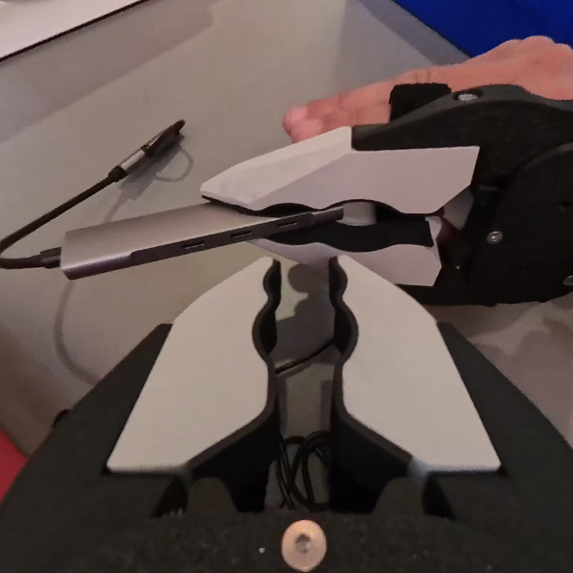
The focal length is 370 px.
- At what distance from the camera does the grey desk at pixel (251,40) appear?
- Approx. 0.305m.
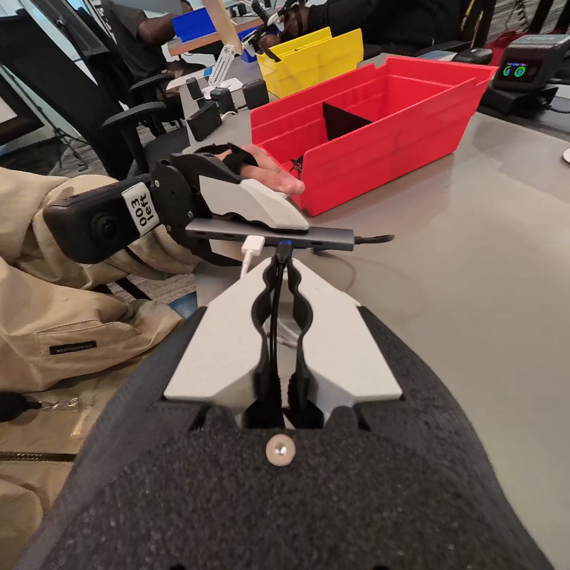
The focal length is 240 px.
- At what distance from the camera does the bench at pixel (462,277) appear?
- Approx. 0.256m.
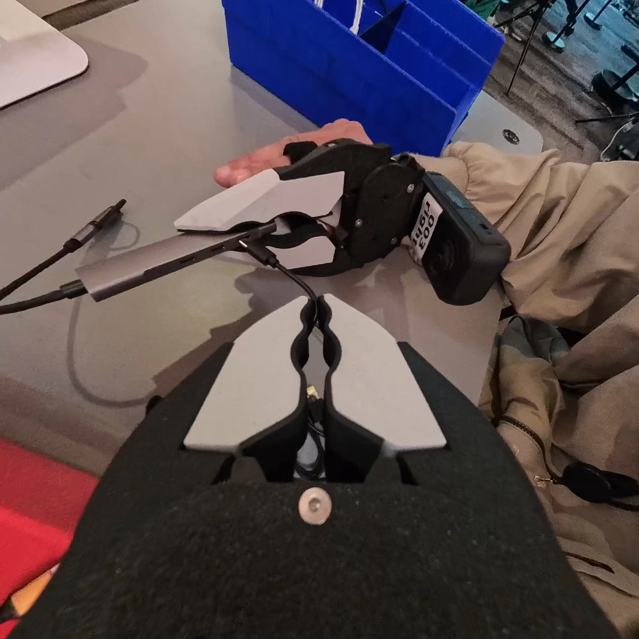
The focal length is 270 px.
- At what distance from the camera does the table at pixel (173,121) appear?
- Approx. 0.285m.
